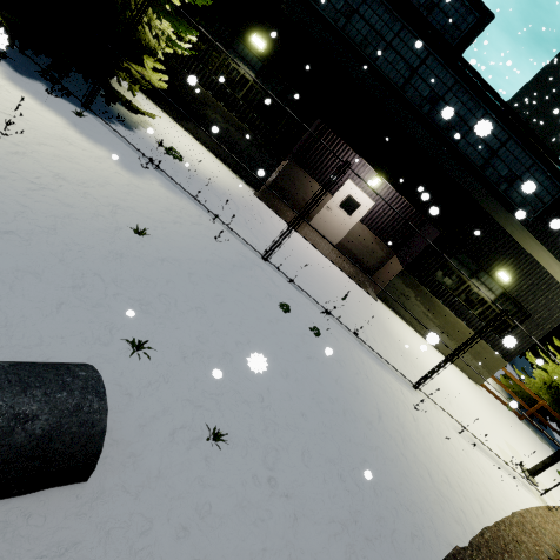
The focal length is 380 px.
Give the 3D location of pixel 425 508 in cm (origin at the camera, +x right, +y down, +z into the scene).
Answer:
(242, 378, 617)

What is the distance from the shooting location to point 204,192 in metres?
10.2

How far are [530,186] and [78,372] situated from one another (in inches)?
200

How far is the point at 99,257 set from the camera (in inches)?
213

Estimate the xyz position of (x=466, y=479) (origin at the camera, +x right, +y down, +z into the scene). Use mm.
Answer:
(4074, 4336, 8033)

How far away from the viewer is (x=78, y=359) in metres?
4.01

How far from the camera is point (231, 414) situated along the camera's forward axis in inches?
191

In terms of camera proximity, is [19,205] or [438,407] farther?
[438,407]

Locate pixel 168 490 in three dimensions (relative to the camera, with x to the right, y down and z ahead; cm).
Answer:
(-102, 194, 364)

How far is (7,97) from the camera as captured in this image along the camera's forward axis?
6973 millimetres

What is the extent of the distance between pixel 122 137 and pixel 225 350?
6145mm

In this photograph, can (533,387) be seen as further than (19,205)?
Yes

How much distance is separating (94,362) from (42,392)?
1.11 m

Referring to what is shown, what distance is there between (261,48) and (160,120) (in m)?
4.04

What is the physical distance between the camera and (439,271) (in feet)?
46.0

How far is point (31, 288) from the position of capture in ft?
14.0

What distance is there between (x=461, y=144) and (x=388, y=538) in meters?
12.0

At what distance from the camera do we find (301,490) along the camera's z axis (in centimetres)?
470

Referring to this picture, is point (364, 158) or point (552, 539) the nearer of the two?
point (552, 539)

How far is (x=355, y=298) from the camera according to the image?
495 inches

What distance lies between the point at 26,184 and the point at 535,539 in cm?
1171

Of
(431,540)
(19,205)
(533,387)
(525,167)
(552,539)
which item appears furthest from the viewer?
(533,387)

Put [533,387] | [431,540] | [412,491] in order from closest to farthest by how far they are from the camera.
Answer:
[431,540]
[412,491]
[533,387]
